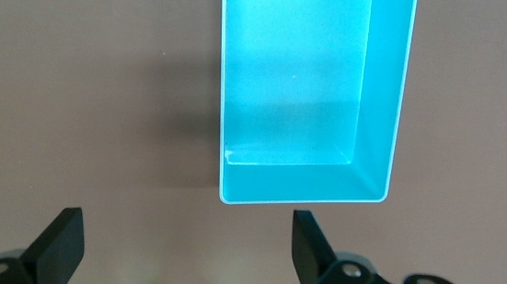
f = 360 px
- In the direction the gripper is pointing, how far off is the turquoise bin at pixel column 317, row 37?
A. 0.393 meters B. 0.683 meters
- A
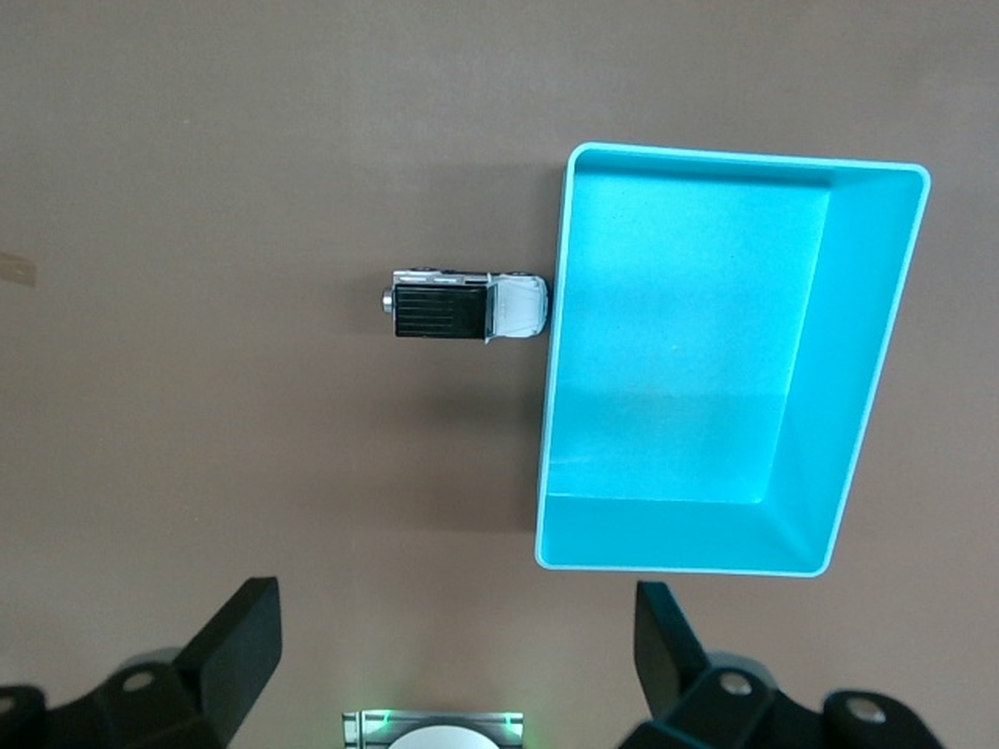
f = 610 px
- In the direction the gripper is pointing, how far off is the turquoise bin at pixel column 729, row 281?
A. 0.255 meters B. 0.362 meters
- B
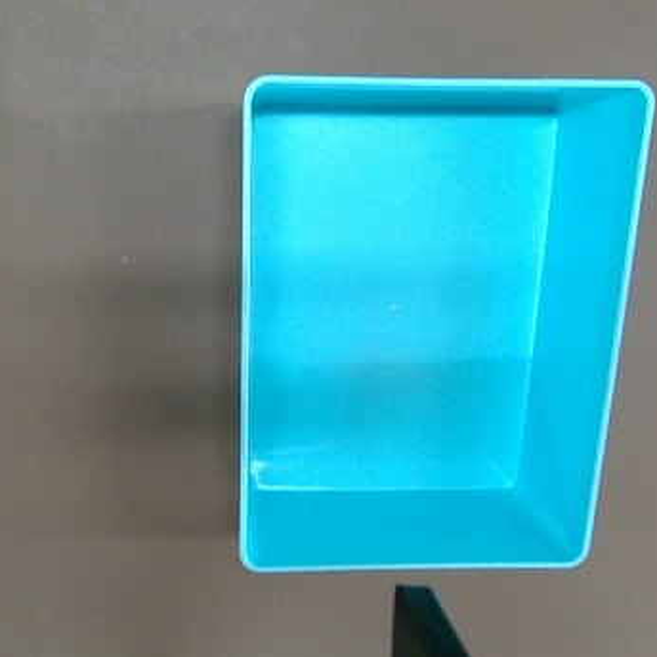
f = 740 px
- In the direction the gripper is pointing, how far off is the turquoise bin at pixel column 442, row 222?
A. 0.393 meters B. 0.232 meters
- A
